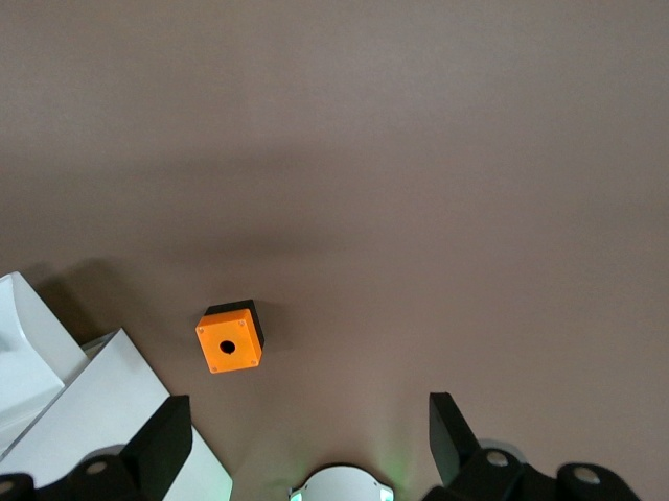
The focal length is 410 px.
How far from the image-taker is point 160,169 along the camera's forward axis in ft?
1.780

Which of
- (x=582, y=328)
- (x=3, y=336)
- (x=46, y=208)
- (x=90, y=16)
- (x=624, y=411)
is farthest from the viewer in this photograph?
(x=624, y=411)

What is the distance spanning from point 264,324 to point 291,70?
1.194 ft

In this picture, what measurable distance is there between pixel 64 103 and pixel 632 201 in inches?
30.52

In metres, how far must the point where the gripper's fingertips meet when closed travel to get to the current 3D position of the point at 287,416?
0.574

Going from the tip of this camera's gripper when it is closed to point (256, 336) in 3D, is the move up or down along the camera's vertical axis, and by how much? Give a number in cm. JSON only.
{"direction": "down", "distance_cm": 6.4}

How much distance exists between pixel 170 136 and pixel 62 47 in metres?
0.159

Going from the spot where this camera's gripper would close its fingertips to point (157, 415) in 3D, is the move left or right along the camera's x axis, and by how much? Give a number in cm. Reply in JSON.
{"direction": "left", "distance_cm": 4.9}

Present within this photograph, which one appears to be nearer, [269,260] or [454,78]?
[454,78]

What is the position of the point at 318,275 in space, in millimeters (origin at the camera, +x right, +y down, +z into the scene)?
(-28, 34, 598)

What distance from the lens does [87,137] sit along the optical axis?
0.527 m

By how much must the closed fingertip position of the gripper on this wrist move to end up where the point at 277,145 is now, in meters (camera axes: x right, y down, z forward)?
(-0.068, -0.201, 0.370)

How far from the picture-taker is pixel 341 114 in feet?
1.708

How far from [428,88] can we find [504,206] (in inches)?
7.62

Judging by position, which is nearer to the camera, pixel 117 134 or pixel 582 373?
pixel 117 134

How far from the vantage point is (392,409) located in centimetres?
68.5

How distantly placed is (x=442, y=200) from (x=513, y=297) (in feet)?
0.636

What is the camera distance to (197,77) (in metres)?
0.504

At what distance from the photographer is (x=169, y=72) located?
50.1 centimetres

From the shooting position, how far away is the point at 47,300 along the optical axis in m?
0.606

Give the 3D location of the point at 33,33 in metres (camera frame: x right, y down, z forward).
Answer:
(-0.366, -0.264, 0.485)

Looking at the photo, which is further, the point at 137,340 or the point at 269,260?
the point at 137,340

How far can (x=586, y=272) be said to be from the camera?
1.967ft

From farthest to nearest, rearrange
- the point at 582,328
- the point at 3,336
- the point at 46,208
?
the point at 582,328 → the point at 46,208 → the point at 3,336

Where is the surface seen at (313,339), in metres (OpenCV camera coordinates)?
(-0.038, 0.138, 0.636)

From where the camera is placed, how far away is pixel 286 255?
58.7 centimetres

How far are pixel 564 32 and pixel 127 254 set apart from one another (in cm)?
65.0
